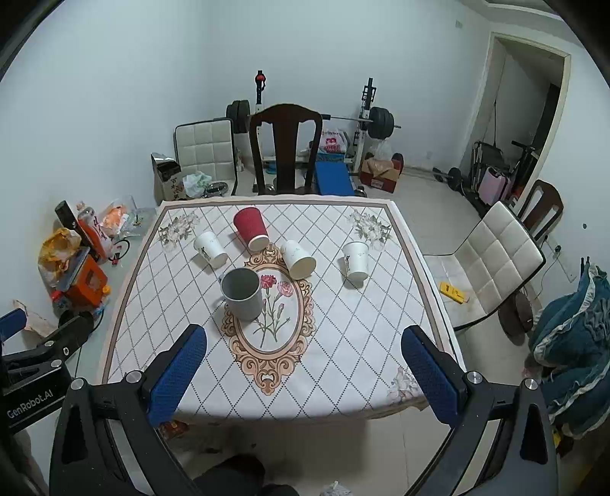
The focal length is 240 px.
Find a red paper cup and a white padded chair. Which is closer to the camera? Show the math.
Red paper cup: pixel (252, 227), depth ≈ 63.5 cm
White padded chair: pixel (496, 263), depth ≈ 83.3 cm
Compare the depths: 63.5 < 83.3
Closer: red paper cup
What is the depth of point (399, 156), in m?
2.33
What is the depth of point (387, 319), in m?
0.54
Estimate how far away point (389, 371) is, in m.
0.46
